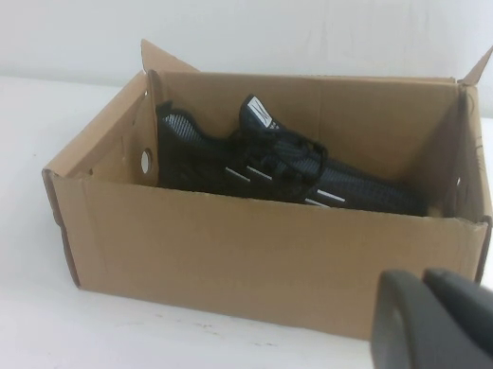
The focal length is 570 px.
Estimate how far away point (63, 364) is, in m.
0.445
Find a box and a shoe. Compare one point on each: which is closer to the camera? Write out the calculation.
Box: at (261, 254), depth: about 40.8 cm
Shoe: at (281, 164), depth: about 51.9 cm
Depths: 40.8 < 51.9
Closer: box
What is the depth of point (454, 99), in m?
0.503
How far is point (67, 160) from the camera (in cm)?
46.7
